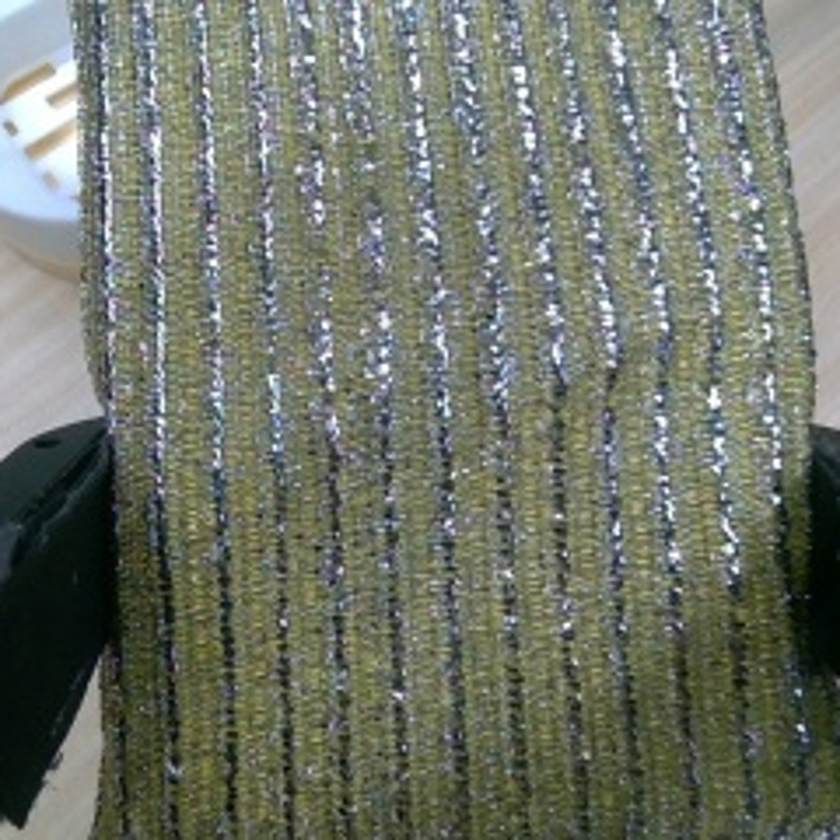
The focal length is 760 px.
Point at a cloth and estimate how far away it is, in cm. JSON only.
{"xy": [449, 334], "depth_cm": 8.2}
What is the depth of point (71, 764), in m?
0.141
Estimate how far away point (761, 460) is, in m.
0.081
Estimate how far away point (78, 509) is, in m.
0.075
